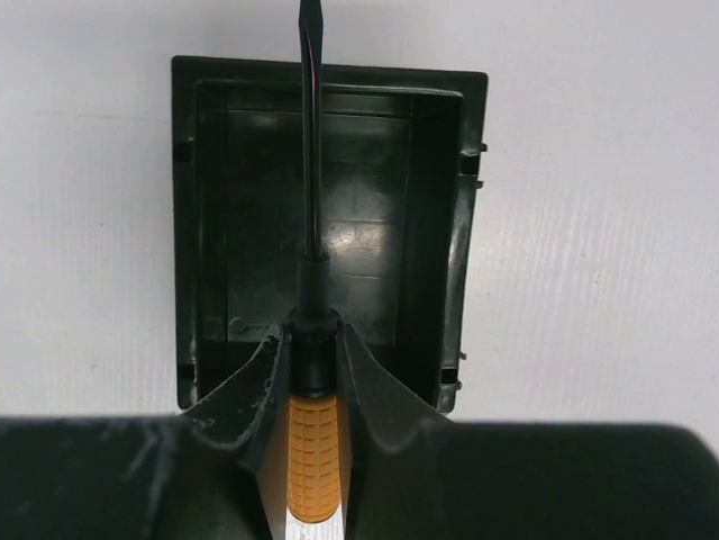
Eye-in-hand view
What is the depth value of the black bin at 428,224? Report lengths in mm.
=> 233 millimeters.
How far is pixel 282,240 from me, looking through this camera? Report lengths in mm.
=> 271 millimeters.
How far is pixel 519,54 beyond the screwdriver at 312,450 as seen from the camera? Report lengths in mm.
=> 125 millimeters.
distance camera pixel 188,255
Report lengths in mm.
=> 193 millimeters.
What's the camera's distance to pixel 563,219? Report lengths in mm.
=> 291 millimeters.
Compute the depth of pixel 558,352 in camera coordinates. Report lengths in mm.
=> 309 millimeters.
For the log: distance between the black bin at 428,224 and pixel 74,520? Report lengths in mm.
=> 213 millimeters.
